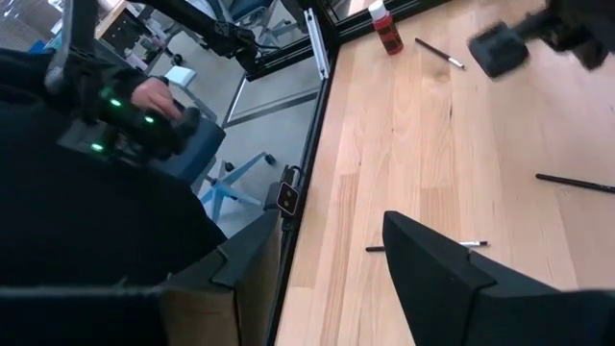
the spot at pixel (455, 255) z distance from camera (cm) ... 7.2
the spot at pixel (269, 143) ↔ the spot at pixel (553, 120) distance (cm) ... 189.0
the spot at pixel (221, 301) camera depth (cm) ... 5.3
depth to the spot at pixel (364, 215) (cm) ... 44.6
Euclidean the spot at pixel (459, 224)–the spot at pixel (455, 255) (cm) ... 33.2
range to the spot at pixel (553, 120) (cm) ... 37.0
